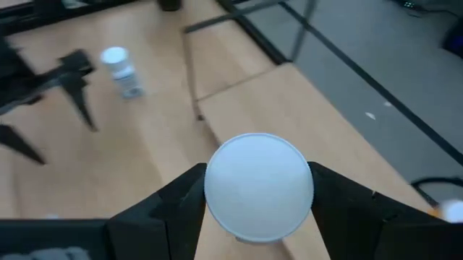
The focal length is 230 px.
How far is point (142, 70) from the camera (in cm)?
47.1
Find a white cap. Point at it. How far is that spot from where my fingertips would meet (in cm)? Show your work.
Where the fingertips would meet: at (255, 171), depth ≈ 10.9 cm
White cap: at (257, 180), depth ≈ 9.7 cm
Ahead = object depth − fingertip depth = 9.7 − 10.9 = -1.2 cm
Right of the fingertips ≈ 0.0 cm
Down from the fingertips ≈ 0.2 cm
Total distance = √(ahead² + right² + down²) = √((-1.2)² + 0.0² + 0.2²) = 1.2 cm
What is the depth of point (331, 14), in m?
2.014
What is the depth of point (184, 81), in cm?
45.9
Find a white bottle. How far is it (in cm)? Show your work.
Location: (114, 55)
Edge pixels: (111, 47), (131, 98)
Span in pixels = √((131 − 111)² + (98 − 47)²) = 55 px
Physical span ≈ 9.1 cm
Distance from the camera = focal length × physical span ÷ span in pixels = 230 × 9.1 ÷ 55 = 38.1 cm
